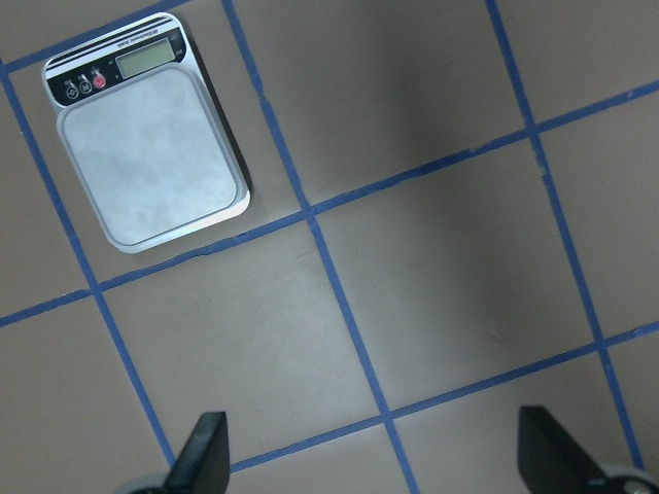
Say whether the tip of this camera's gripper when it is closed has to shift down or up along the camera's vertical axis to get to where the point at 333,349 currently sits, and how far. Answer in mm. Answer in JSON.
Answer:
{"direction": "down", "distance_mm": 50}

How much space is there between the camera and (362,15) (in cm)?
46.8

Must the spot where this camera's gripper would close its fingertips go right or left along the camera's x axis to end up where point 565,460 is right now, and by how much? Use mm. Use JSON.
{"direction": "right", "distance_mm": 44}

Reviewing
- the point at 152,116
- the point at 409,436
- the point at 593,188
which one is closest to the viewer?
the point at 152,116

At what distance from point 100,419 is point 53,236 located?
0.675ft

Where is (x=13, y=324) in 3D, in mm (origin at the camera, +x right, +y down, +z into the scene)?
(-343, 82, 512)

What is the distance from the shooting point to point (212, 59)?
1.559 feet

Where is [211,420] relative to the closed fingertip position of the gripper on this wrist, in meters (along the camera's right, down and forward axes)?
(-0.047, -0.008, -0.022)

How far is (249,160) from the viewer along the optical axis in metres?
0.487

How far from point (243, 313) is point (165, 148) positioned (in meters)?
0.184

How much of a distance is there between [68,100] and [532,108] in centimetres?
45.6

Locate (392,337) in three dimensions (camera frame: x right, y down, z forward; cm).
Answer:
(6.4, 9.4, 50.7)

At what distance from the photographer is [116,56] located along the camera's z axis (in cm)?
45.6

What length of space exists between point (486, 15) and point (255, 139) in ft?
0.843

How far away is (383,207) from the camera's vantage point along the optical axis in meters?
0.490

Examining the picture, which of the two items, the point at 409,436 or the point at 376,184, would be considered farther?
the point at 409,436

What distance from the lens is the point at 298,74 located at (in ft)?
1.561

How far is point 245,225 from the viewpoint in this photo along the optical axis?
49.5cm

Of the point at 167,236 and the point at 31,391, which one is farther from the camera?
the point at 31,391

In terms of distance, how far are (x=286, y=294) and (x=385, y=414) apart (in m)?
0.169

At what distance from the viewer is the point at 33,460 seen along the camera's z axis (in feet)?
1.741

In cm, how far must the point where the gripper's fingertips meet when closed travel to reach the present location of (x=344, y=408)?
37.5

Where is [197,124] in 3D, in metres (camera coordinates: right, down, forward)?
(-0.126, -0.117, 0.447)

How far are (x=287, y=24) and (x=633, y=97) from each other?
1.150 feet

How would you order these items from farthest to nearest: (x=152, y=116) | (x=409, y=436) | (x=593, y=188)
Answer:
(x=409, y=436) > (x=593, y=188) > (x=152, y=116)

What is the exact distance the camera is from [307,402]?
51.7 centimetres

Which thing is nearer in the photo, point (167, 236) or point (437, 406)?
point (167, 236)
